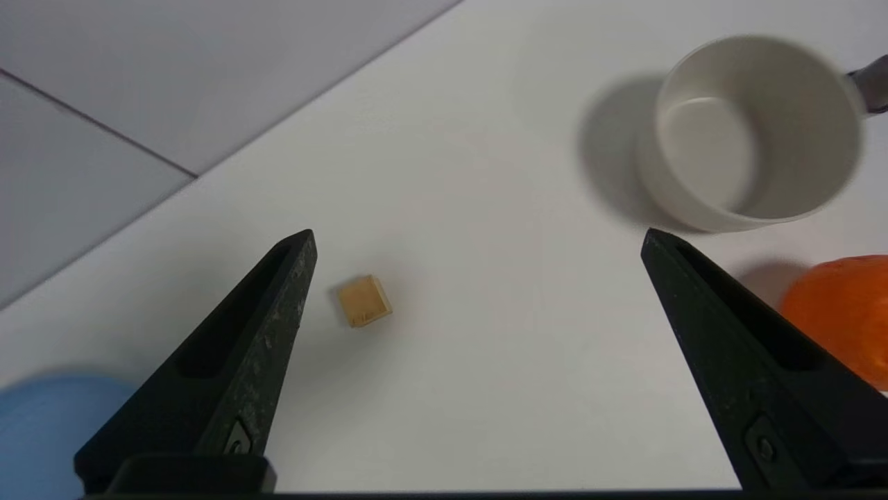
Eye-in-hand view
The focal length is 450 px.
1. Please work out how wide the tan cube near (362, 299) is. Use centimeters.
2.8 cm
2. Range to the tan cube near (362, 299) (centimeters)?
28.1 cm
